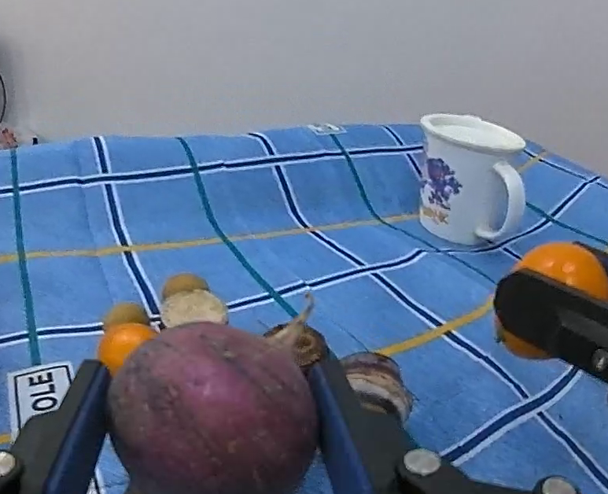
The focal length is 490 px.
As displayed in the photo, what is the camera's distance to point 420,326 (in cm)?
29.5

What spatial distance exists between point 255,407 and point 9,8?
1839 mm

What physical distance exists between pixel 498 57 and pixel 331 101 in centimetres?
50.5

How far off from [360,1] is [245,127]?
1.681ft

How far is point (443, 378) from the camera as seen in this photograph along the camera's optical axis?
9.92 inches

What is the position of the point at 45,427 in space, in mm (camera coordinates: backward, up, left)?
(-80, -36, 50)

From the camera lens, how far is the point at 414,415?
8.91 inches

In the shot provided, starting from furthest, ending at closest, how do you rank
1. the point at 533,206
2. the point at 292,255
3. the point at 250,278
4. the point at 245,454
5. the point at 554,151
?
the point at 554,151 > the point at 533,206 > the point at 292,255 > the point at 250,278 > the point at 245,454

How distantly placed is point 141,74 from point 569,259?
1.49m

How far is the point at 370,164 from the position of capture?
0.48m

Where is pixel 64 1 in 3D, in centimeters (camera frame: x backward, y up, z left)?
(-130.8, 83.3, 76.4)

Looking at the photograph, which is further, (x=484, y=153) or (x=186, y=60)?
(x=186, y=60)

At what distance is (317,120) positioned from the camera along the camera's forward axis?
1366 mm

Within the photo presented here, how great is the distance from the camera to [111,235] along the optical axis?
343 mm

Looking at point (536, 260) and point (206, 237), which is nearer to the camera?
point (536, 260)

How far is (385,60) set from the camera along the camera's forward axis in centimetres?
126.2

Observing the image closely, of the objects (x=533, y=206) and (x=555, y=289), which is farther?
(x=533, y=206)

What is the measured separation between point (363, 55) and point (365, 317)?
3.718ft

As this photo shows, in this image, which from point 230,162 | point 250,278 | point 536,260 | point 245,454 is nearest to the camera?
point 245,454

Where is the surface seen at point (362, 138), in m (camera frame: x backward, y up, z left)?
(-0.495, 0.112, -0.064)

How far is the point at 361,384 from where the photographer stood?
0.20 metres

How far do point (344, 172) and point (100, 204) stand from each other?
22.9 cm

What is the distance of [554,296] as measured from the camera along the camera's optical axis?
0.11 metres
